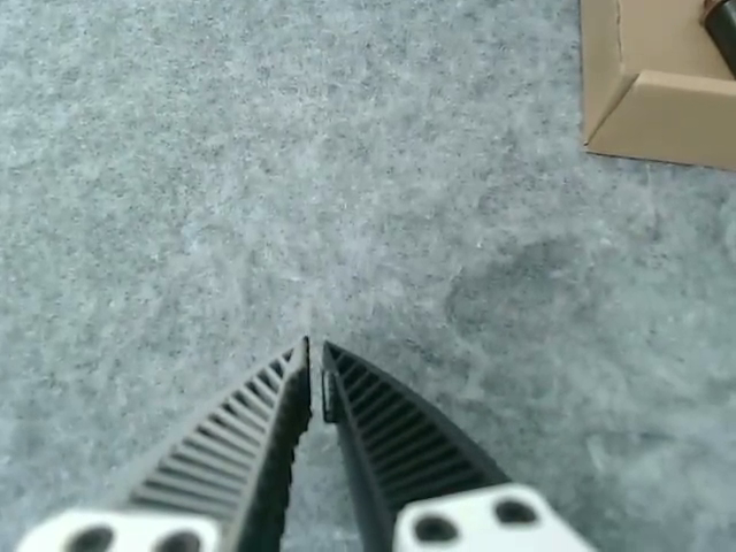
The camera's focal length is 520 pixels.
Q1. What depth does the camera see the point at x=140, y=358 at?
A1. 16.1 centimetres.

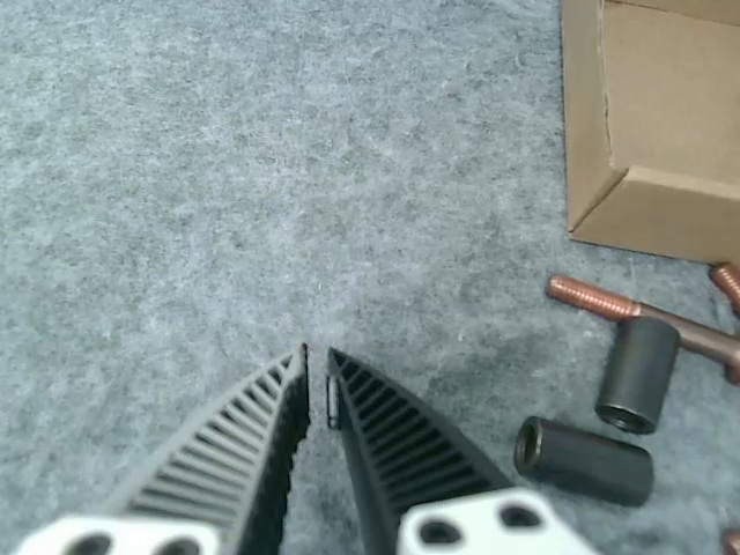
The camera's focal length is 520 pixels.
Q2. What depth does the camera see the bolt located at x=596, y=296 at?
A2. 19.0 centimetres.

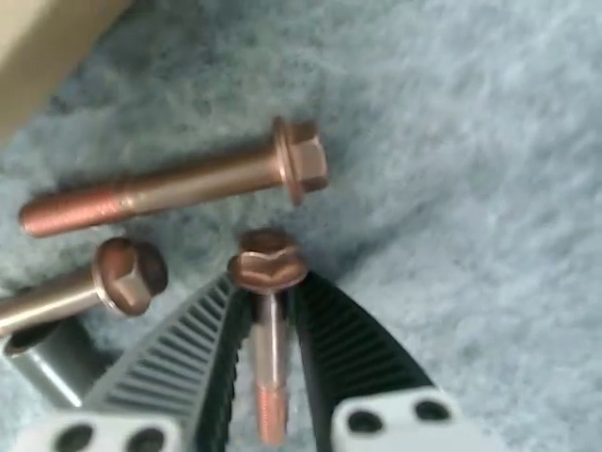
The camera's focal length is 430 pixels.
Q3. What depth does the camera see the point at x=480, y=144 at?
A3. 11.3 centimetres.

